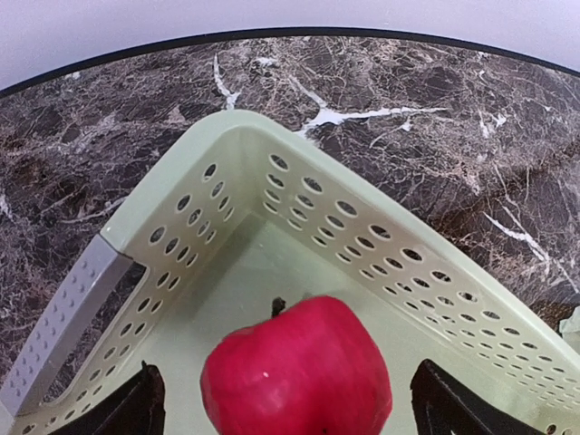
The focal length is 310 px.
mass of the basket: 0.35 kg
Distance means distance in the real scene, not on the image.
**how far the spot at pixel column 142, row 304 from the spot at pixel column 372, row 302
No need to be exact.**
roughly 0.12 m

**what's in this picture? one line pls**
A gripper is reaching into a pale perforated basket that holds a shiny red fruit-like object.

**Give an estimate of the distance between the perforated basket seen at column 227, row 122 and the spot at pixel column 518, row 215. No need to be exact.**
Around 0.22 m, point to point.

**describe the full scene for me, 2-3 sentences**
A pale basket with holes in its sides sits on a dark marbled surface, with a shiny red fruit-like object inside. Two dark gripper tips come in from the bottom edge, one on each side of the red object. A pale surface runs along the top of the view.

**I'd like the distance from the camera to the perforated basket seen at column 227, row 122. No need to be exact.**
0.10 m.

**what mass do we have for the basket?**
The basket's mass is 0.35 kg.

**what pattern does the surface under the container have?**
dark marble with white veins

